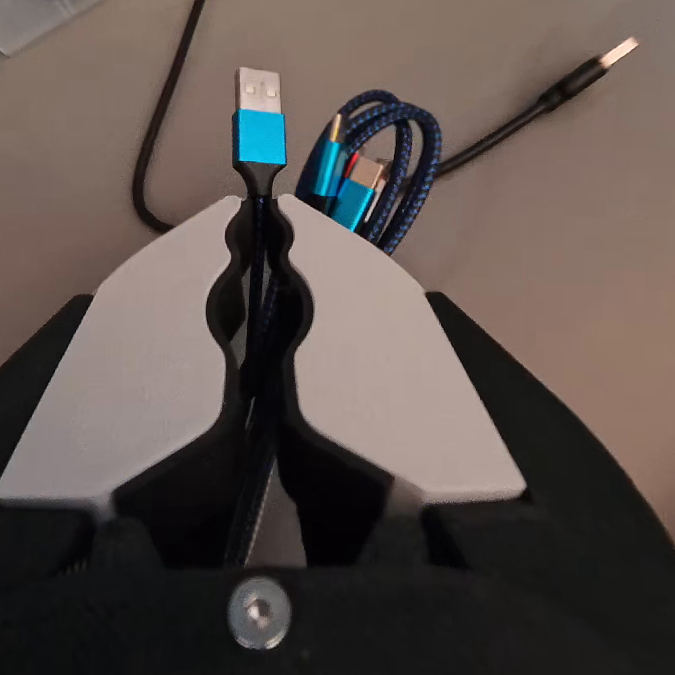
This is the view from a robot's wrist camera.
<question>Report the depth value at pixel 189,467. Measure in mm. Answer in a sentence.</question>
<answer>Pixel 189,467 is at a depth of 71 mm.</answer>
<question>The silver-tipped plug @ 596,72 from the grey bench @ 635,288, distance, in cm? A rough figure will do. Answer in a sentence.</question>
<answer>Measured in 3D, the distance from the silver-tipped plug @ 596,72 to the grey bench @ 635,288 is 8 cm.</answer>
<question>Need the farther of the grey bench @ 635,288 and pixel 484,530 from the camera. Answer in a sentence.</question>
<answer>From the camera's viewpoint, the farther of the grey bench @ 635,288 and pixel 484,530 is the grey bench @ 635,288.</answer>
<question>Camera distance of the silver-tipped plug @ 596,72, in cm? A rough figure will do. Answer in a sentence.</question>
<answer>The camera is separated from the silver-tipped plug @ 596,72 by 19 cm.</answer>
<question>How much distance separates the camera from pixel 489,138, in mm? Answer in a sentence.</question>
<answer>In this image, the depth of pixel 489,138 is roughly 203 mm.</answer>
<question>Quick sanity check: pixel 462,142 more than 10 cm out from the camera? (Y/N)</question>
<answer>Y</answer>
